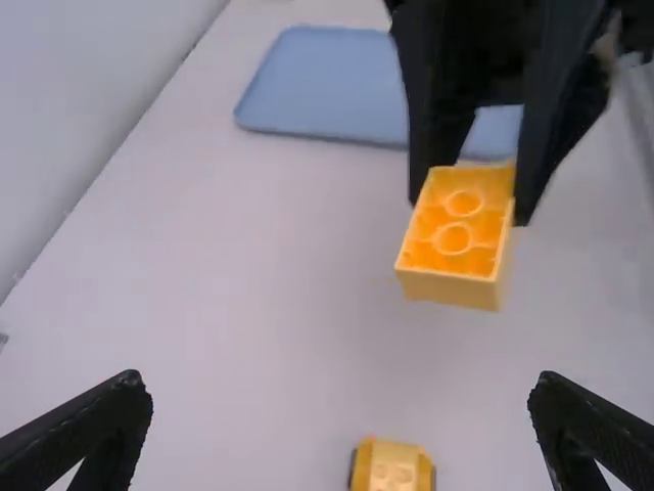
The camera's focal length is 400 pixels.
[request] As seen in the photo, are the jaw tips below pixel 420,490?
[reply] No.
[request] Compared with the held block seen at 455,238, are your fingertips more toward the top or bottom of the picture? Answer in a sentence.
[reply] The fingertips are closer to the bottom edge than the held block seen at 455,238.
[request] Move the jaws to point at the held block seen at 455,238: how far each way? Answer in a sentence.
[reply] Jog 3.9 cm to the right and 1.7 cm up.
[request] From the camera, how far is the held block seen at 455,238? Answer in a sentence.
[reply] The held block seen at 455,238 sits about 13.3 cm away.
